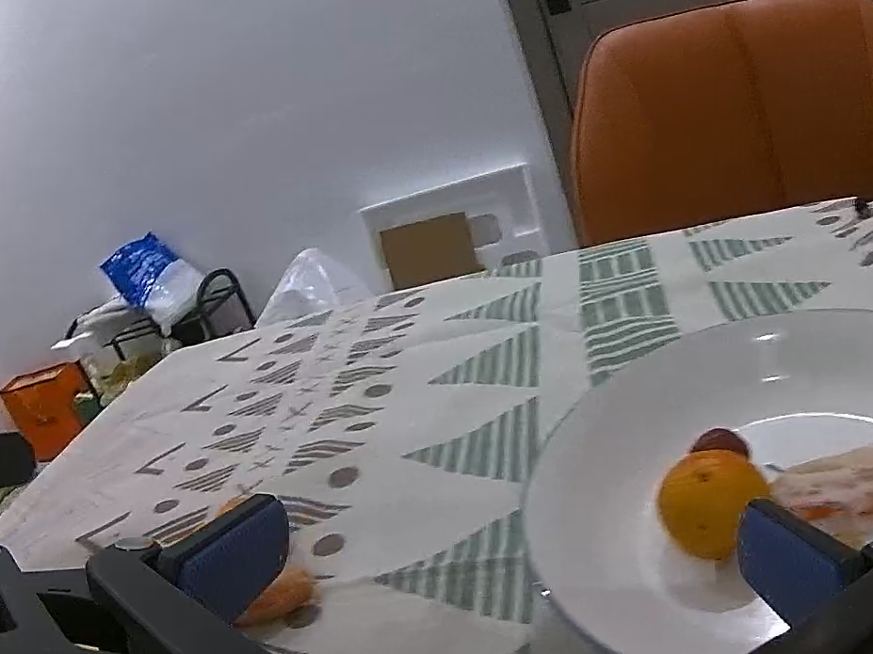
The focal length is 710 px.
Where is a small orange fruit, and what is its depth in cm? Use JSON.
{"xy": [705, 491], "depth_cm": 23.4}
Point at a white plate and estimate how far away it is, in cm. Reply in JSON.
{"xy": [810, 385], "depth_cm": 29.8}
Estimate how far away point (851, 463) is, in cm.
24.1
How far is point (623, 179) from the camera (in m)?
0.709
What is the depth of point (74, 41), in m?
1.684
